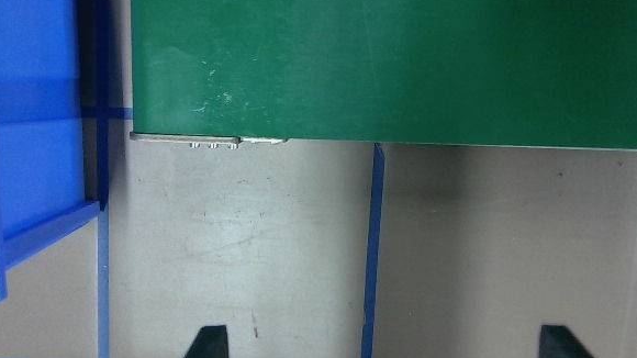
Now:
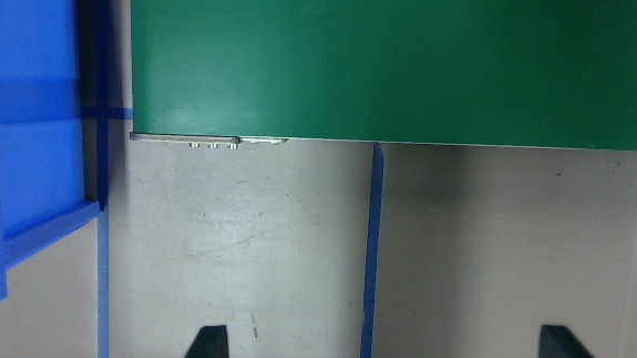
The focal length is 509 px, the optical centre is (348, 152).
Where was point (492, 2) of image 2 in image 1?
[493, 2]
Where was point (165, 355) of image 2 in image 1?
[165, 355]
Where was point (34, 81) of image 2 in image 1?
[34, 81]
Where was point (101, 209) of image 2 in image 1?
[101, 209]
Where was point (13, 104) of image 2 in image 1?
[13, 104]
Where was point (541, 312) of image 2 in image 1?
[542, 312]
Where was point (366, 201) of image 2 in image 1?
[367, 201]
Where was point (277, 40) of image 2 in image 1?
[277, 39]
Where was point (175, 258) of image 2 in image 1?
[175, 258]
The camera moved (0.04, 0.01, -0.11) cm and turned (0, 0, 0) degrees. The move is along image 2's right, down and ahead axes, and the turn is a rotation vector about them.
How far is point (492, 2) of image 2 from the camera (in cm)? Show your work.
Match in image 1: (493, 2)
Lens distortion: small
Corrected for the turn = (493, 2) rotated by (0, 0, 0) degrees = (493, 2)
Disparity in x = 493 - 492 = 1 px, too small to triangulate
Depth by eye ≈ 36.3 cm
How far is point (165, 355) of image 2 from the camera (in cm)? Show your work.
Match in image 1: (165, 355)
Lens distortion: small
Corrected for the turn = (165, 355) rotated by (0, 0, 0) degrees = (165, 355)
Disparity in x = 165 - 165 = 0 px, too small to triangulate
Depth by eye ≈ 46.8 cm
